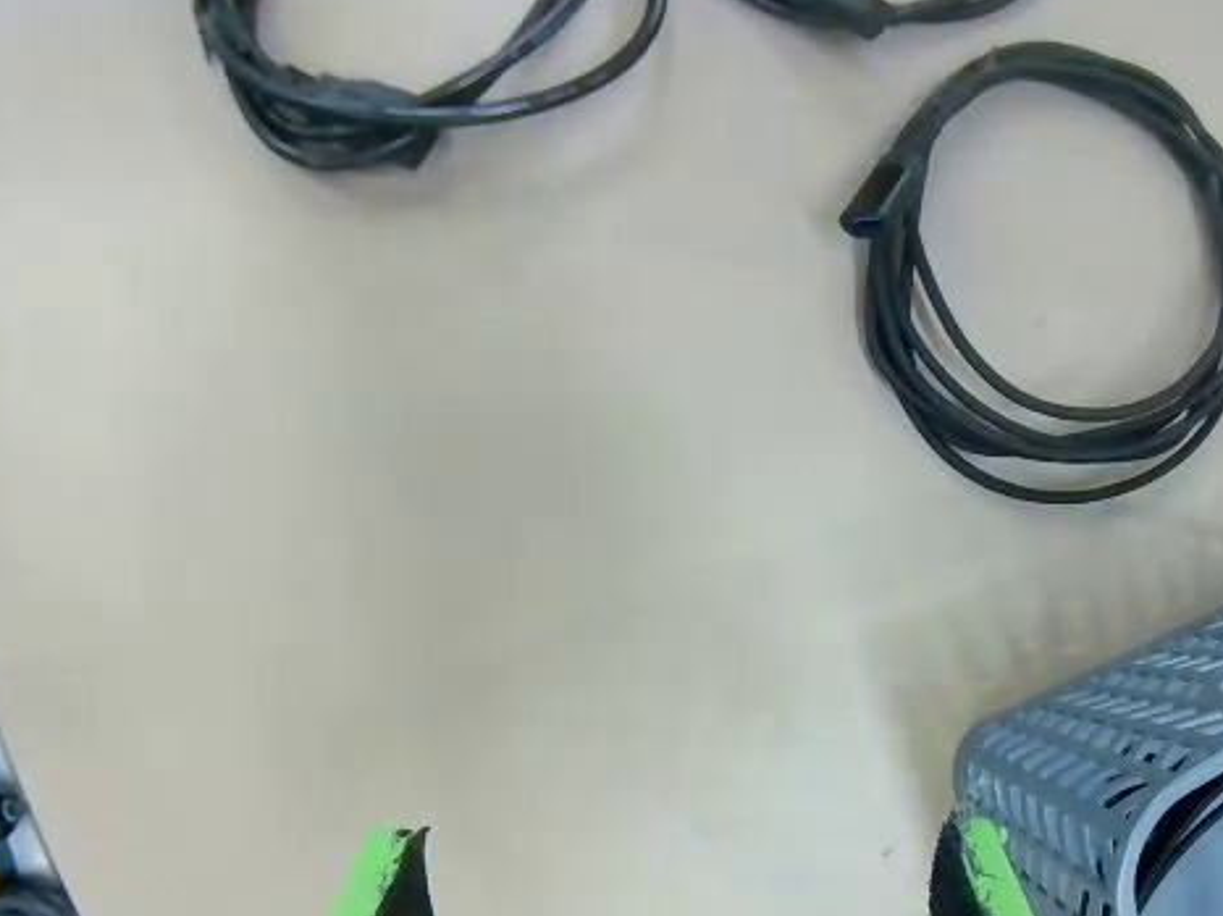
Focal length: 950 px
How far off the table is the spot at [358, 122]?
Its height is 18 mm.
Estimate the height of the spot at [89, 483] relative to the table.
It's 0 mm up.
